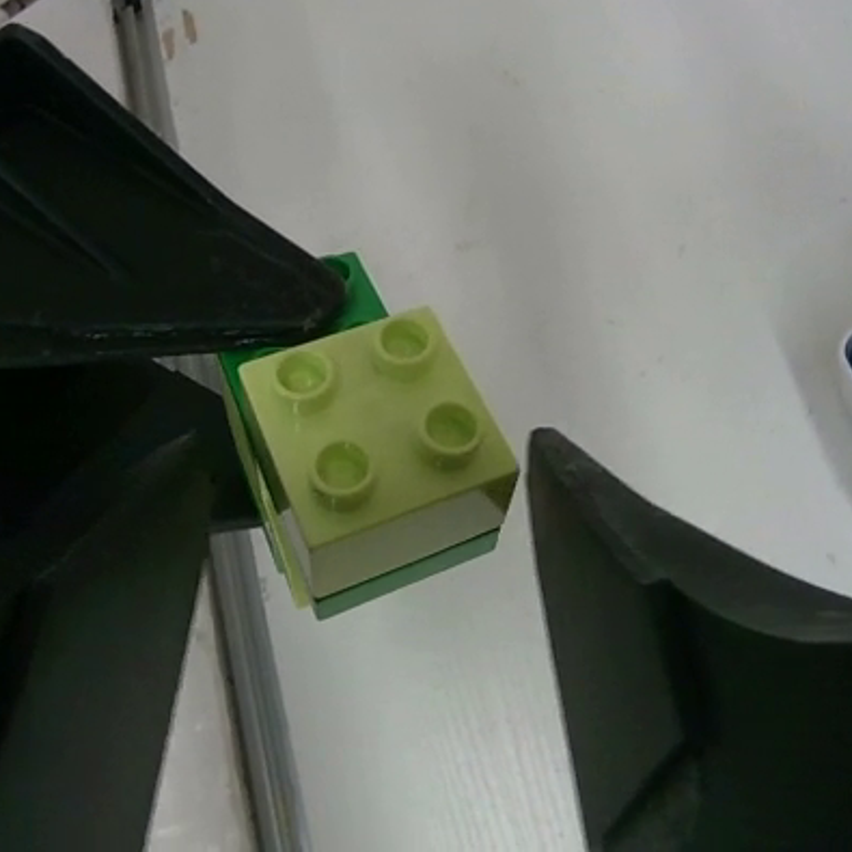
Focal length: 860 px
### How far does the yellow-green lego seen at (382,451) sit to either side of the jaws?
0.1 inches right.

